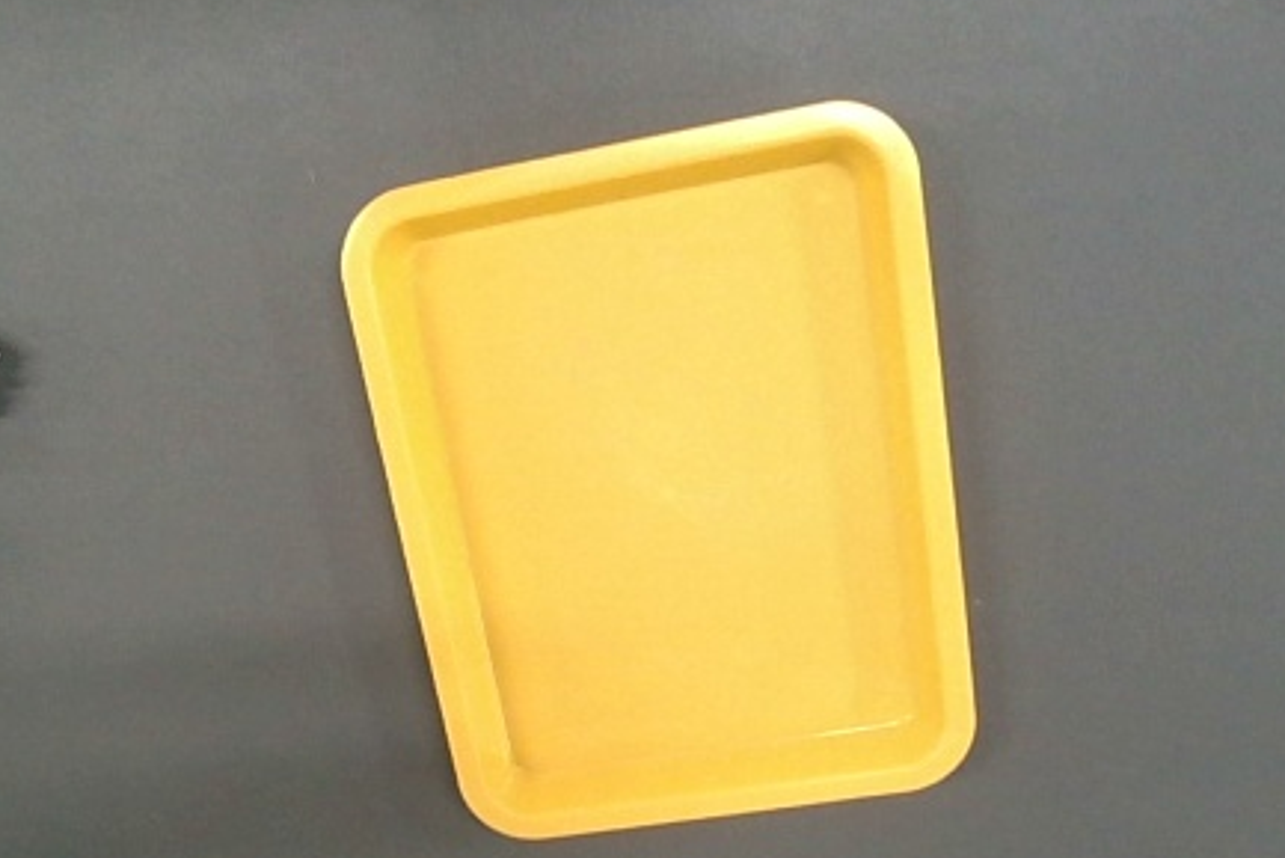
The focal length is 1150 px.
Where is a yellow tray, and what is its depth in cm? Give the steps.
Location: (654, 369)
Endpoints: (616, 146), (741, 812)
Size in pixels = √((741 − 616)² + (812 − 146)²) = 678 px
True size ≈ 33.2 cm
Depth = focal length × true size / size in pixels = 1150 × 33.2 / 678 = 56.3 cm
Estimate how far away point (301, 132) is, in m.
0.550
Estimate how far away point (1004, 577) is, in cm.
57.8
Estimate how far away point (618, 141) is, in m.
0.539
